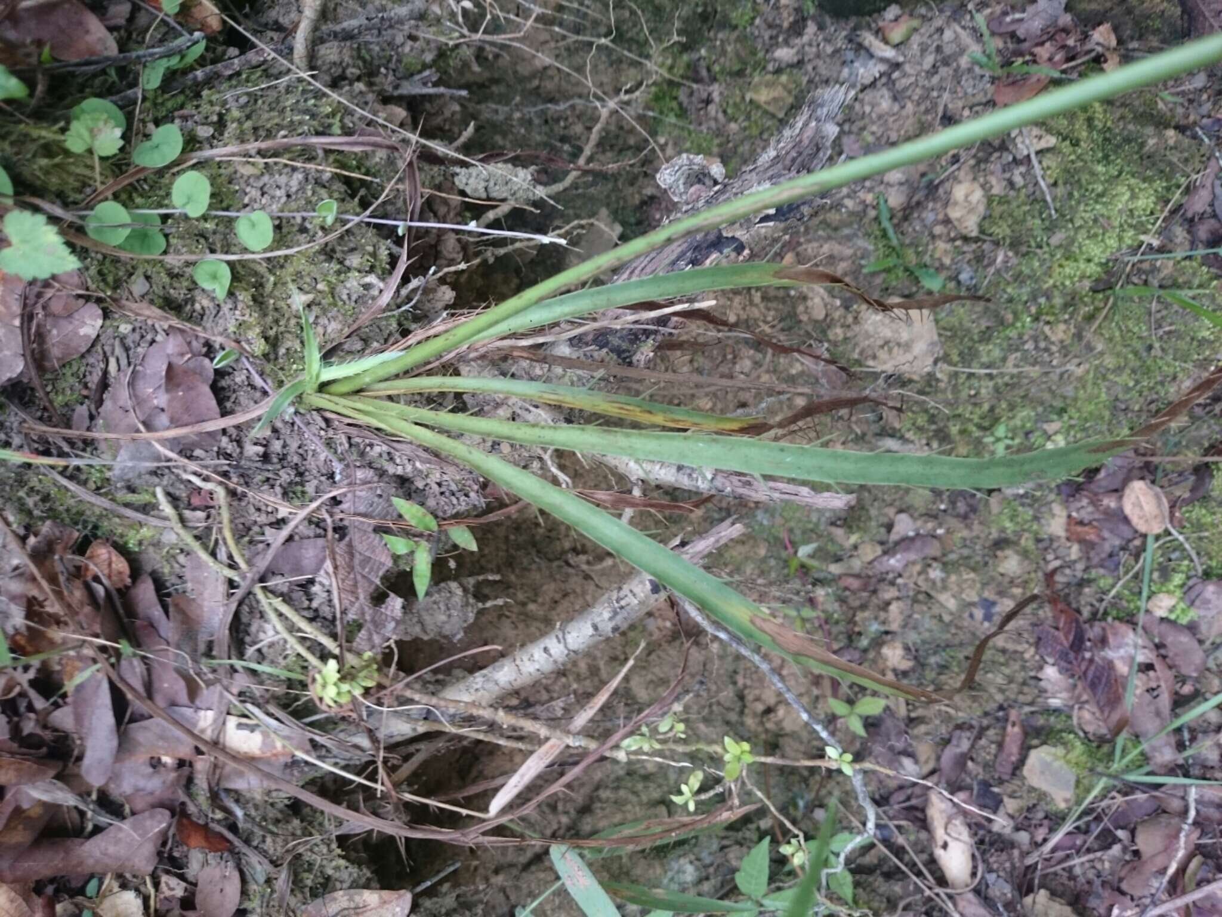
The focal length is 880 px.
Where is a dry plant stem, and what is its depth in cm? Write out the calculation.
Pixel: (565, 636)
Edges: (355, 742), (744, 529)
Size in the image = √((744 - 355)² + (742 - 529)²) = 443 px
Actual size ≈ 15.6 cm
Distance = focal length · actual size / size in the image = 880 · 15.6 / 443 = 31.0 cm
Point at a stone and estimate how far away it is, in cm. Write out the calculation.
Pixel: (897, 342)
Edges: (852, 333), (941, 351)
Size in the image = √((941 - 852)² + (351 - 333)²) = 91 px
Actual size ≈ 3.7 cm
Distance = focal length · actual size / size in the image = 880 · 3.7 / 91 = 35.8 cm
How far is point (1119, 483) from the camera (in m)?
0.35
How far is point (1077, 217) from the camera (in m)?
0.34
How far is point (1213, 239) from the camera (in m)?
0.34
